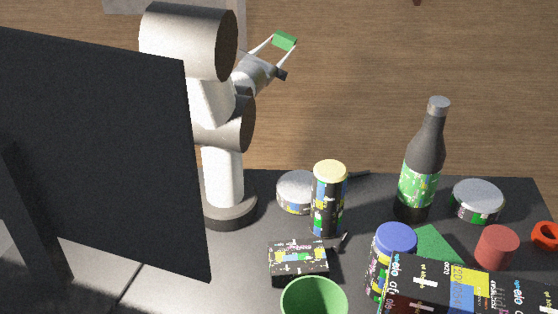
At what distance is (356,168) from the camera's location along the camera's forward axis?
6.296 feet

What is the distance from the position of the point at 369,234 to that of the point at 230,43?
41.6 cm

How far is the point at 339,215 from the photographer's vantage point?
2.680 ft

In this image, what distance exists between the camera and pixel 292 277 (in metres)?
0.76

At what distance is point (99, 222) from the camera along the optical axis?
0.65 m

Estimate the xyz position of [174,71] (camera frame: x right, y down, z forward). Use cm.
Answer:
(-9.2, -7.5, 44.6)

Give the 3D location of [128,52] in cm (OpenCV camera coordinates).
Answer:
(-13.5, -9.3, 45.4)

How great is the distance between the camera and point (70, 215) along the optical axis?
0.66 metres

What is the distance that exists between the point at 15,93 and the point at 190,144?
205 millimetres

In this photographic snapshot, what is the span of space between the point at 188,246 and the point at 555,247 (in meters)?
0.59

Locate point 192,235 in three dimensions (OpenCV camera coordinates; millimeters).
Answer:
(-102, 92, 595)

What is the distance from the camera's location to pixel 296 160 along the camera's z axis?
1952mm

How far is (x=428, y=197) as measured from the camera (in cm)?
83.3

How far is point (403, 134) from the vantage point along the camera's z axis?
2079 mm

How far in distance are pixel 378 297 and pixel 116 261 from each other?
1.325 ft

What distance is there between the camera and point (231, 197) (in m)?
0.83

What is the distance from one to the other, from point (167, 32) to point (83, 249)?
418 mm

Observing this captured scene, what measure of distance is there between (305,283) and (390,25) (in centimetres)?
234.3
